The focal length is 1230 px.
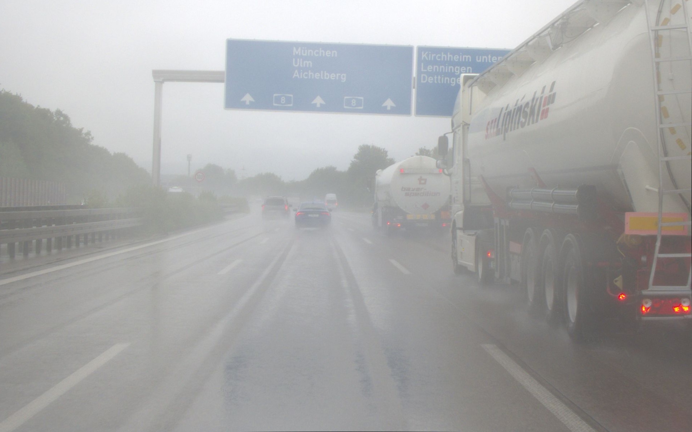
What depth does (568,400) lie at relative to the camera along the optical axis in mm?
9621

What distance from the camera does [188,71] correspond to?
6525 centimetres

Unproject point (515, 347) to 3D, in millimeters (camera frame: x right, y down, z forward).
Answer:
(1405, 1101, 10091)

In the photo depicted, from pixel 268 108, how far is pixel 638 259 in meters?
56.3

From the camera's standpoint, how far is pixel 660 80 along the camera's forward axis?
1000cm

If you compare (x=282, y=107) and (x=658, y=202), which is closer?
(x=658, y=202)

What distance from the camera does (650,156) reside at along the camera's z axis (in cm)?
1008

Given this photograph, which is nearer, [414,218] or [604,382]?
[604,382]

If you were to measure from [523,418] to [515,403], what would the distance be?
0.19 metres

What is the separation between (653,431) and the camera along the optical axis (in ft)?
31.6

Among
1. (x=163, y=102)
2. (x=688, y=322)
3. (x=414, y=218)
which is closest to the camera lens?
(x=688, y=322)

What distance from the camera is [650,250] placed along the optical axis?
10032mm

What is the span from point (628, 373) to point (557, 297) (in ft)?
2.69

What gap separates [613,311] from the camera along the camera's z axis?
10038 millimetres

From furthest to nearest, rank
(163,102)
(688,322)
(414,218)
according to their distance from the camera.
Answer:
(163,102)
(414,218)
(688,322)

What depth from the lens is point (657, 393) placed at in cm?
984

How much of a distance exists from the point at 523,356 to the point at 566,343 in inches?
15.4

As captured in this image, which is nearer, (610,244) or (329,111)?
(610,244)

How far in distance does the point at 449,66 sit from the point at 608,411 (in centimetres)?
5694

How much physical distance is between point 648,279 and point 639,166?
1353mm

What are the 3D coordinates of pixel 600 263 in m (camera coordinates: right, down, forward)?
(2.10, 0.42, 10.08)

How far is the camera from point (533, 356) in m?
10.0

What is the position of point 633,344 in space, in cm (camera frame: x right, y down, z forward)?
(232, 106, 989)
